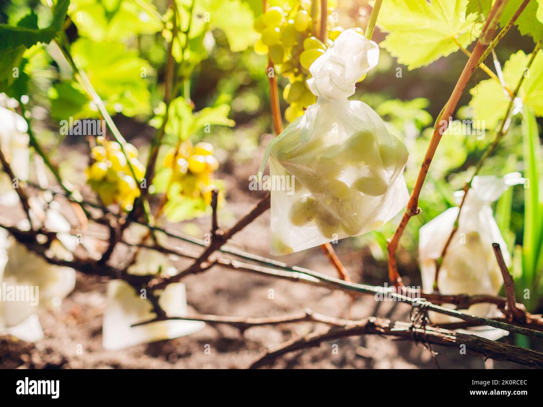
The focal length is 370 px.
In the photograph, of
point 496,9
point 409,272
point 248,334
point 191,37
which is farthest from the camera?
point 409,272

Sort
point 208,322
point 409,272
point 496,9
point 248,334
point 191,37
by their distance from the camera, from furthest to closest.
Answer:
point 409,272 → point 248,334 → point 191,37 → point 208,322 → point 496,9

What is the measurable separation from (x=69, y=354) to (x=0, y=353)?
180mm

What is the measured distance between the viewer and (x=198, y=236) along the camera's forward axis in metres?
1.90

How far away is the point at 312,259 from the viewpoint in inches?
72.2

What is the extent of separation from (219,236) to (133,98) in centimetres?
38

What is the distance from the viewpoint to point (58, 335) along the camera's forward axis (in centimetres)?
114

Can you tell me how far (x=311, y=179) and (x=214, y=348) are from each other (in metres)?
0.96

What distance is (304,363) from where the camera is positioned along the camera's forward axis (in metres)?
1.17

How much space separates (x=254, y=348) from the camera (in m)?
1.22

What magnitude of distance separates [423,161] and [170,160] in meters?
0.52

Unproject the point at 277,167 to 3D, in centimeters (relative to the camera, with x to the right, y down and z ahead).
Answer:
(1, -4, 43)

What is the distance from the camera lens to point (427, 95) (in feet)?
10.7

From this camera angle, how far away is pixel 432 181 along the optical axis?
1.38 meters

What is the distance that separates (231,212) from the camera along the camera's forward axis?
218 centimetres

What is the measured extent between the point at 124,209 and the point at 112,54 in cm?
31

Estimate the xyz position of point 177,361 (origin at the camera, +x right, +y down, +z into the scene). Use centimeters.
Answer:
(-29, 48, 111)

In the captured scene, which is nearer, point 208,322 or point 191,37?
point 208,322

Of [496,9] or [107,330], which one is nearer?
[496,9]

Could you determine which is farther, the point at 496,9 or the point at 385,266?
the point at 385,266

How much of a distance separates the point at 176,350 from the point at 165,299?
0.48 m

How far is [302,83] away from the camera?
0.49 m

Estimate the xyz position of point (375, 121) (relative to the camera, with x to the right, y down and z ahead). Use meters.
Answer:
(0.11, -0.09, 0.40)
